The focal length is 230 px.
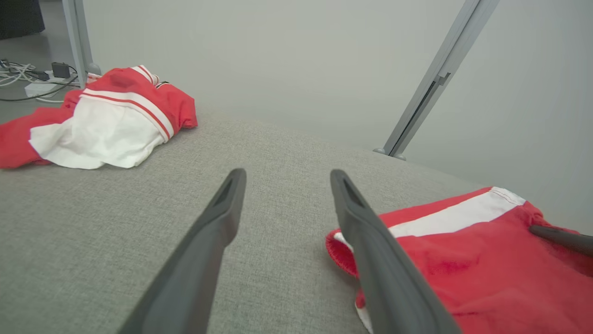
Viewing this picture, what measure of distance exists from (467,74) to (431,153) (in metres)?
0.24

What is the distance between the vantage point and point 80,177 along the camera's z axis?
8.31 inches

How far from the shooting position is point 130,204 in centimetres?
19.9

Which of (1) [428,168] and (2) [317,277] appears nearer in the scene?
(2) [317,277]

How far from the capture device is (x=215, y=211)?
76mm

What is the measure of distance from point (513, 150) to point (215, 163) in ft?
2.77

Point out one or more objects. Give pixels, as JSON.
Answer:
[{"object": "garment", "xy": [463, 259]}]

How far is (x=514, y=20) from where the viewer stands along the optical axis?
0.48 metres

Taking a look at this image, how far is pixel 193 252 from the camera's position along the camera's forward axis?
6.2 cm

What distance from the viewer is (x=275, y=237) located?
20.5 cm

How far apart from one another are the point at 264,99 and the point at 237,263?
56.6cm

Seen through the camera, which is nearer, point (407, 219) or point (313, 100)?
point (407, 219)

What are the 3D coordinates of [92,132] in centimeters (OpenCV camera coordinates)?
(-21.7, -3.0, 23.4)

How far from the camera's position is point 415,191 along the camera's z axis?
1.048 feet

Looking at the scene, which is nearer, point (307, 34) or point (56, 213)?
point (56, 213)

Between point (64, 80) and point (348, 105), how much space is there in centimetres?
125.1

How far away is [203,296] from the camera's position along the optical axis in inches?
2.32

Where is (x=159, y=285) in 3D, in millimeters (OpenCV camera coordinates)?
(-33, 31, 54)
